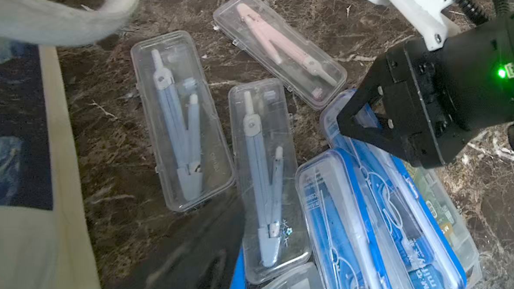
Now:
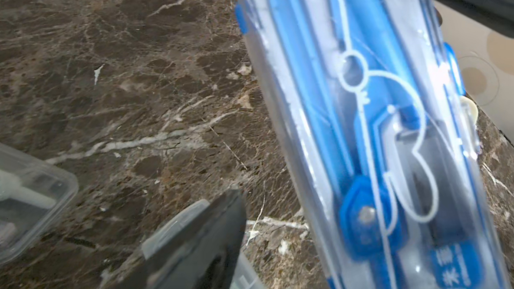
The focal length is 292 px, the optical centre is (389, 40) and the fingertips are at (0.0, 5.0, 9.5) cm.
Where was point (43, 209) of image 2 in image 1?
[332, 86]
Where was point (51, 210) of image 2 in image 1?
[335, 87]
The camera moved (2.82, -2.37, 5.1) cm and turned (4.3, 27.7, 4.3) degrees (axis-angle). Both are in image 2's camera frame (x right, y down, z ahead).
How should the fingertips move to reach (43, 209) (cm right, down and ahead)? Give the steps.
Match in image 1: (332, 86)
Lens distortion: small
Corrected for the turn = (332, 86) rotated by (-4.3, -27.7, -4.3) degrees = (158, 136)
Shift in x = 158 − 43 = 115 px
Pixels from centre = 158 − 389 = -231 px
Depth = (focal length × move right − pixels from centre × move ahead) / shift = (292 × 2.82 − (-231) × 5.1) / 115 = (823.44 − (-1178.1)) / 115 = 2001.54 / 115 = 17.4 cm
Right of the camera ≈ -20.7 cm
Down from the camera ≈ 9.5 cm
Offset = (right, down, depth) − fingertips = (-20.7, 9.5, 17.4) − (0.0, 5.0, 9.5) = (-20.7, 4.5, 7.9) cm
Between the fingers? no
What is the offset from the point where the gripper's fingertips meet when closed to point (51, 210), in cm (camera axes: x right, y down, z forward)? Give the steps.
Match in image 1: (335, 87)
Lens distortion: small
Corrected for the turn = (335, 87) rotated by (-4.3, -27.7, -4.3) degrees = (163, 136)
Shift in x = 163 − 51 = 112 px
Pixels from centre = 163 − 389 = -226 px
Depth = (focal length × move right − pixels from centre × move ahead) / shift = (292 × 2.82 − (-226) × 5.1) / 112 = (823.44 − (-1152.6)) / 112 = 1976.04 / 112 = 17.6 cm
Right of the camera ≈ -20.5 cm
Down from the camera ≈ 9.6 cm
Offset = (right, down, depth) − fingertips = (-20.5, 9.6, 17.6) − (0.0, 5.0, 9.5) = (-20.5, 4.6, 8.1) cm
Between the fingers? no
